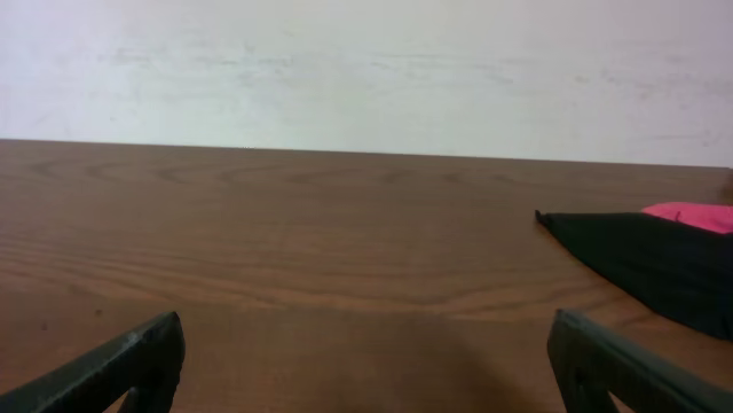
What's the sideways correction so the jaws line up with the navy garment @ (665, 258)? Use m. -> 0.302 metres right
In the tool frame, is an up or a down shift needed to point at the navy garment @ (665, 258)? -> down
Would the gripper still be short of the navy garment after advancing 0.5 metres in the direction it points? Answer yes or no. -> no
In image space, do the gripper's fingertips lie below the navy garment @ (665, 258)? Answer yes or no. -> yes
